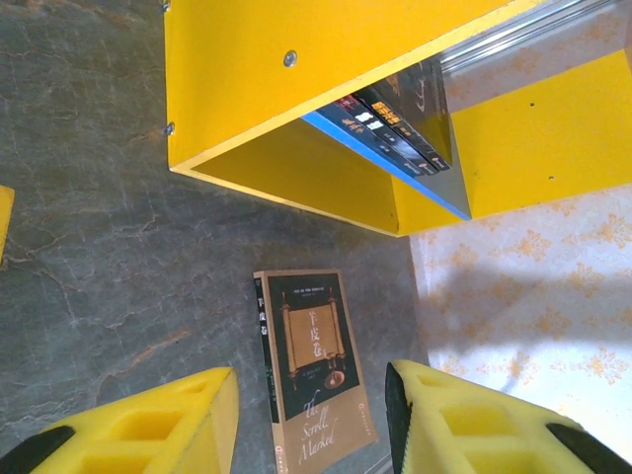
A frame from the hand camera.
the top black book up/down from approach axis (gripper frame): 4cm up
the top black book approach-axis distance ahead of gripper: 27cm
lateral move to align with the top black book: 8cm to the right
